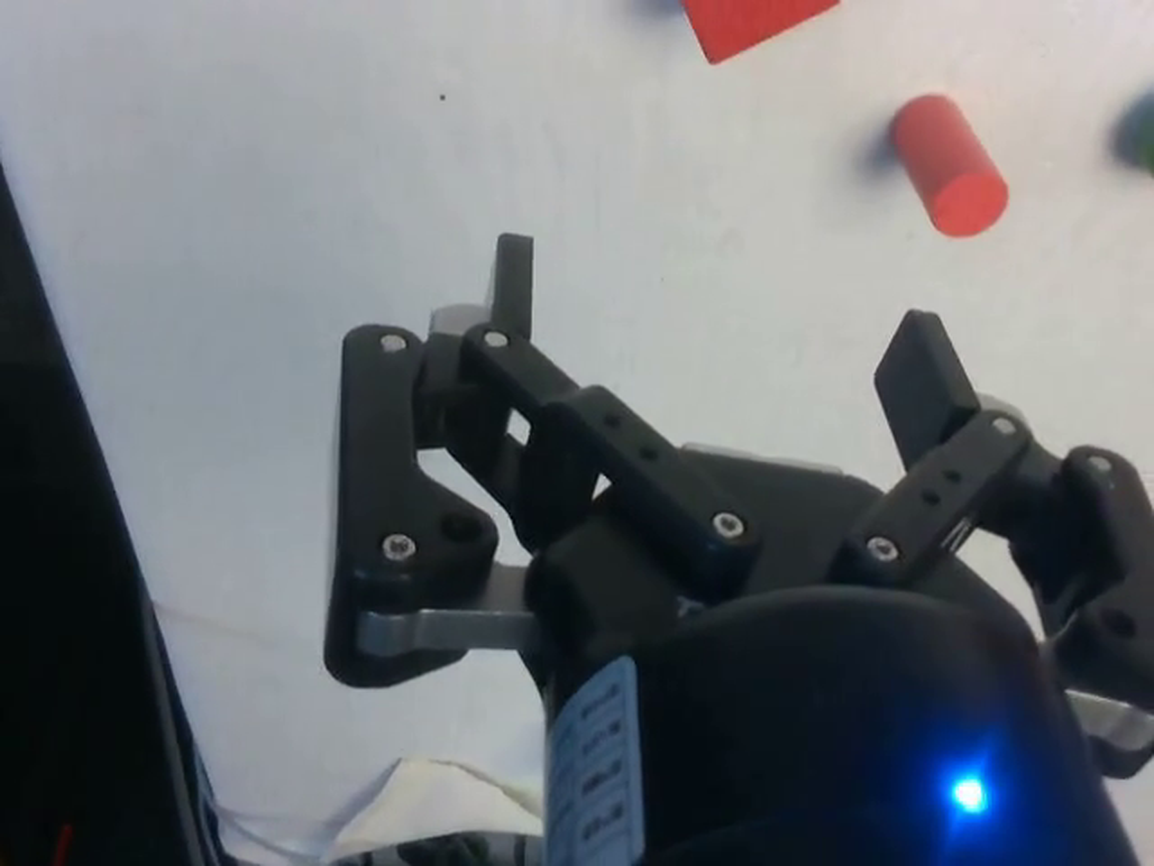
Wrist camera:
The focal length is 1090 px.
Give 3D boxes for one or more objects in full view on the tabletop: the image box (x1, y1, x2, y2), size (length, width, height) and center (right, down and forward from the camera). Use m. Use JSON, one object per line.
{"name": "red cylinder", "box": [891, 96, 1008, 236], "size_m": [0.031, 0.027, 0.062], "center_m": [0.145, -0.108, 0.437]}

